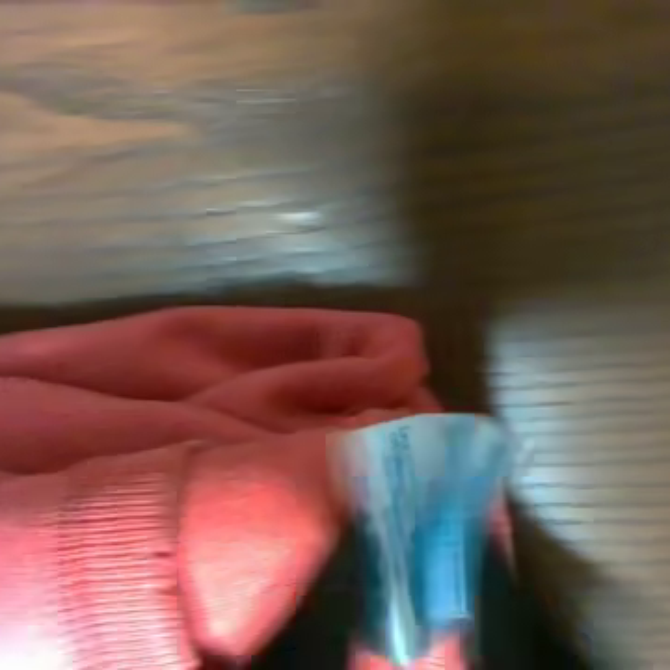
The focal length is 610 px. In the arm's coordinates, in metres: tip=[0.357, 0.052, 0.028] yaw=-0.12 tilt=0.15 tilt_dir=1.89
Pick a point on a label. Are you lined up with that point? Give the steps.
Label: at (425, 503)
Spot straight below the gripper: (408, 554)
Gap right in the picture ~ 0.003 m
Gap up in the picture ~ 0.012 m
Picture right, in the arm's axes = (cos(yaw), sin(yaw)) = (cos(-0.12), sin(-0.12)) = (0.993, -0.120)
Picture up, in the arm's axes = (-sin(yaw), cos(yaw)) = (0.120, 0.993)
Move = gap right * picture right + gap up * picture up = 0.003 * (0.993, -0.120) + 0.012 * (0.120, 0.993) = (0.004, 0.012) m
Target = tip + move = (0.357, 0.052) + (0.004, 0.012) = (0.361, 0.064) m
Length of the move = sqrt(0.004**2 + 0.012**2) = 0.013 m
Lined up (within 0.02 m)? 0.013 < 0.02, so yes
